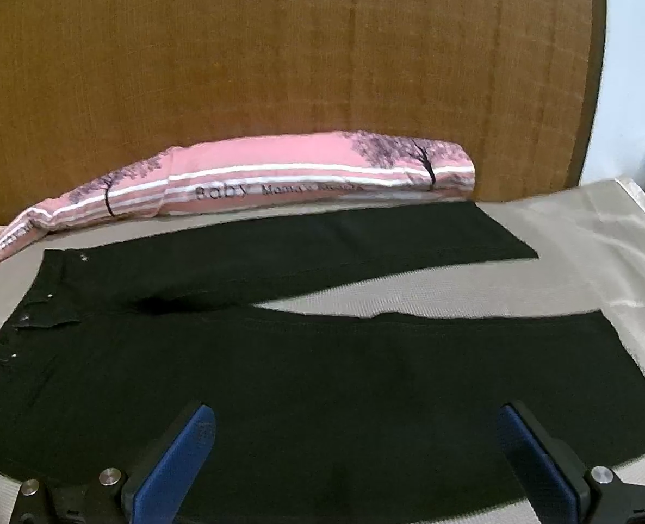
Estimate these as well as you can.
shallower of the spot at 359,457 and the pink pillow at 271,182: The spot at 359,457.
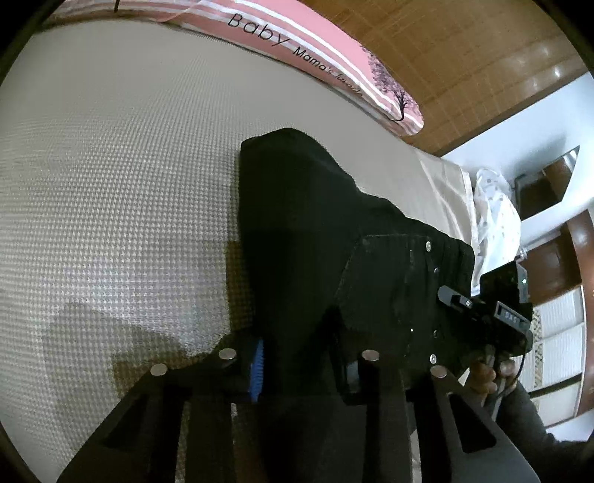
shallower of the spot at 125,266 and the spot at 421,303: The spot at 125,266.
